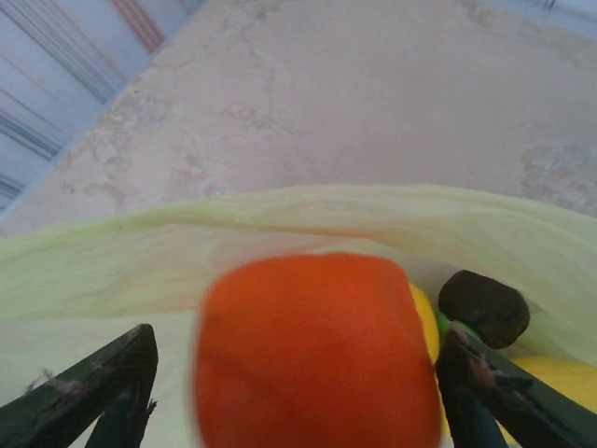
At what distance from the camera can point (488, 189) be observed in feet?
1.11

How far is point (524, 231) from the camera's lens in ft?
1.04

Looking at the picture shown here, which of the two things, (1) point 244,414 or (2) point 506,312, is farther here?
(2) point 506,312

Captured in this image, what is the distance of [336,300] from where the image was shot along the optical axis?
0.09m

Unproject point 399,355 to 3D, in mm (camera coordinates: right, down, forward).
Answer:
(24, 31, 85)

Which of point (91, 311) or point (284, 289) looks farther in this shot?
point (91, 311)

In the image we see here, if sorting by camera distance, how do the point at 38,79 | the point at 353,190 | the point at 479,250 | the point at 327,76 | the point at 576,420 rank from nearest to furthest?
the point at 576,420 → the point at 479,250 → the point at 353,190 → the point at 327,76 → the point at 38,79

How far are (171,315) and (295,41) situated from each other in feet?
1.14

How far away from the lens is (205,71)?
0.46m

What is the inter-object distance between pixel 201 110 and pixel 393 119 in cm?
22.5

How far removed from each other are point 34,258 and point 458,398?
1.586 ft

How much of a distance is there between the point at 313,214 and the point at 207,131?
0.17 m

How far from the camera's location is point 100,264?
40.1 cm

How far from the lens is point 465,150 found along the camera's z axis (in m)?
0.35

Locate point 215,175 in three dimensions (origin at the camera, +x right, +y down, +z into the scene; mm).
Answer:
(-89, -52, 407)

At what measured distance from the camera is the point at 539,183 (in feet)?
1.08

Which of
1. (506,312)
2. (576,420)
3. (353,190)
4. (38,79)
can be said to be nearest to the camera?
(576,420)

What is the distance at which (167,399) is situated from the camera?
1.105 ft

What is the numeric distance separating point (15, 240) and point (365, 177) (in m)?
0.42

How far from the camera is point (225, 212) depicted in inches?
15.08

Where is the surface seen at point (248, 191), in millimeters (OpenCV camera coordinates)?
(-51, -32, 391)

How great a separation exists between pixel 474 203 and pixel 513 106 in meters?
0.11

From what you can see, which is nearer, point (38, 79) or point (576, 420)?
point (576, 420)
